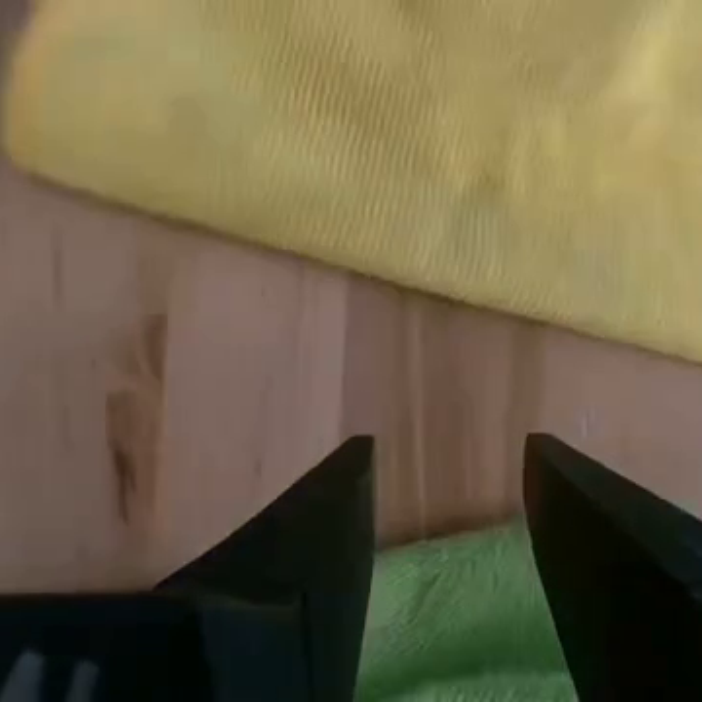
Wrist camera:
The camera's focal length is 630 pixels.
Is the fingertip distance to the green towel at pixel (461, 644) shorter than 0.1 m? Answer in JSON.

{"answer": true}

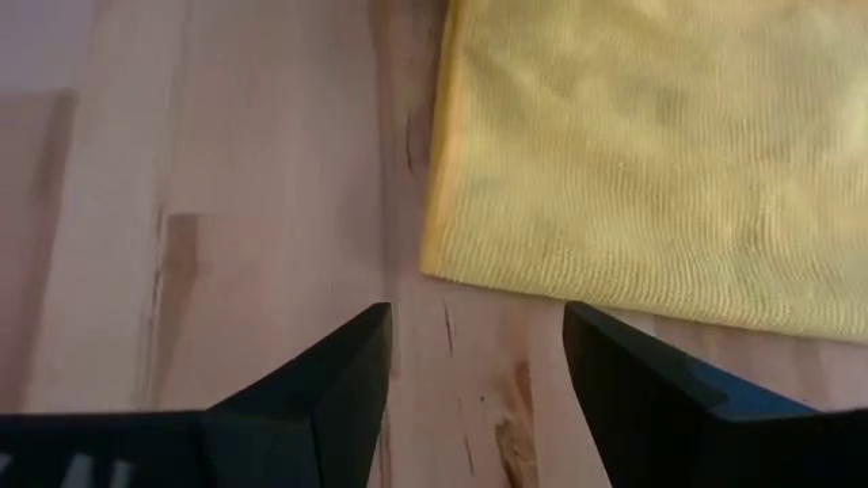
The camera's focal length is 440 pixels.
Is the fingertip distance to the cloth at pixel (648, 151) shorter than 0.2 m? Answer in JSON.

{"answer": true}

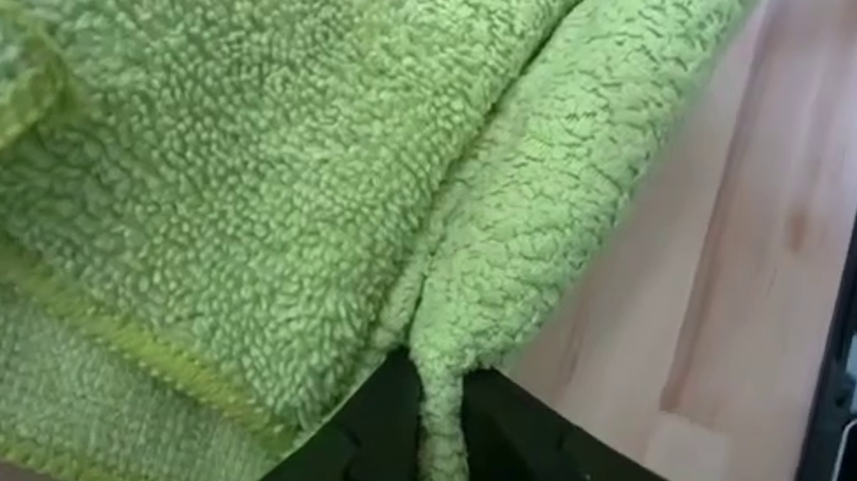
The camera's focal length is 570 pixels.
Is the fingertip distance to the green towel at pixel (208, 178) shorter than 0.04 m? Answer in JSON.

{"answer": false}

